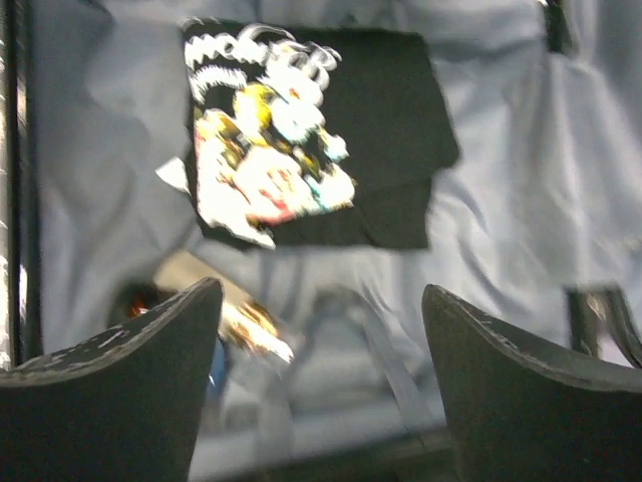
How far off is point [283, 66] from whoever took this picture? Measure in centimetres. 32.4
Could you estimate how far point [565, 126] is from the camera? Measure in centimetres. 34.4
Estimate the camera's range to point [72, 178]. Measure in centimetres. 24.1
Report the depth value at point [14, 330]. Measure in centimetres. 19.7
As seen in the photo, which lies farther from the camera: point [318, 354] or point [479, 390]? point [318, 354]
